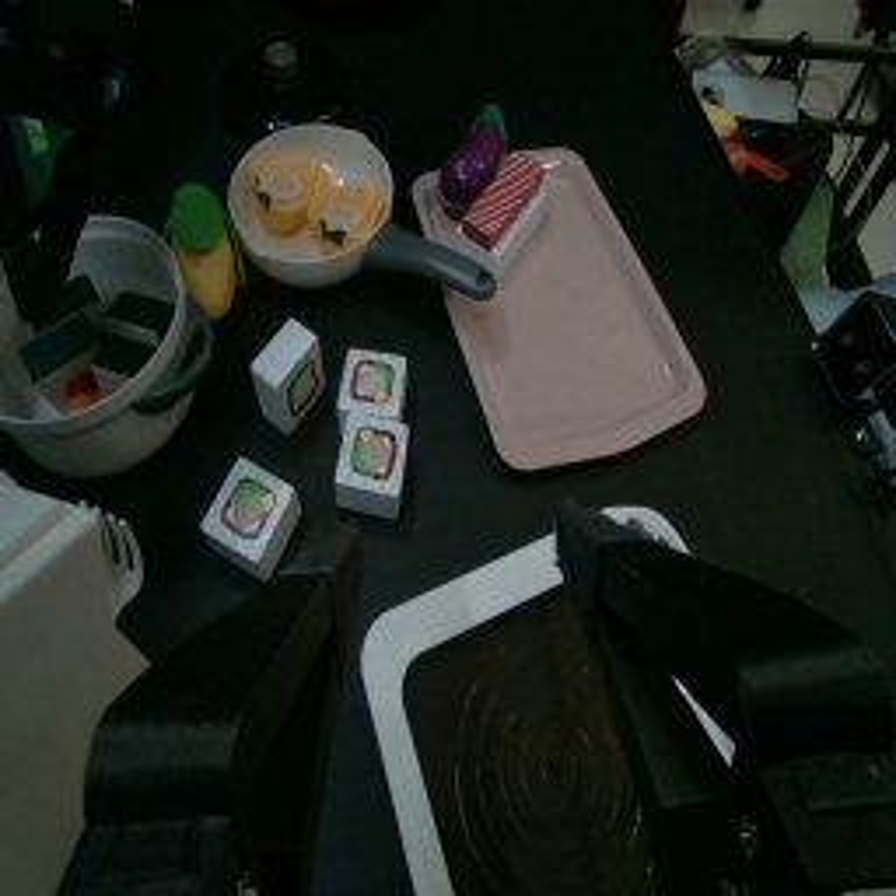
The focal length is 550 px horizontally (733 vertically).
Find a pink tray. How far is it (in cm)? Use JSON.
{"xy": [593, 334], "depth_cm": 42.3}
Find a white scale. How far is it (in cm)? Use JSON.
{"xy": [530, 719], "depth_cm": 30.4}
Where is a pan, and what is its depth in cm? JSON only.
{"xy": [316, 194], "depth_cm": 43.3}
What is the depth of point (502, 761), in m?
0.294
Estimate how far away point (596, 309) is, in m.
0.435
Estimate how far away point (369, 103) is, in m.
0.518
